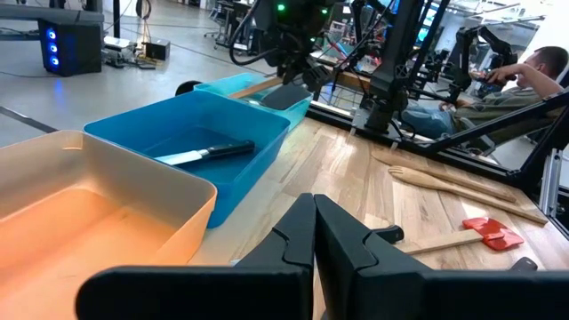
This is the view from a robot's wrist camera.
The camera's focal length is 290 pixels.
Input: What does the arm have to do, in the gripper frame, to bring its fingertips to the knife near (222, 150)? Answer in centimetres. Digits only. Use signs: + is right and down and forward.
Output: -11.4, 8.4, 34.5
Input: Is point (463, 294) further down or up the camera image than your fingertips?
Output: down
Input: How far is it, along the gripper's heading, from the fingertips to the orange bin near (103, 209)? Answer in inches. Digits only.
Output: 6.8
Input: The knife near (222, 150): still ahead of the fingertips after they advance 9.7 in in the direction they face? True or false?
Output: true
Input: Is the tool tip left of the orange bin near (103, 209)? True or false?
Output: false
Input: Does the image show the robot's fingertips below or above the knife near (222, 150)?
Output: below
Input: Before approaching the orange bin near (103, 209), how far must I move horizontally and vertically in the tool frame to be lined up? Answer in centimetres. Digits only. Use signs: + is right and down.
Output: -20.7, 9.6
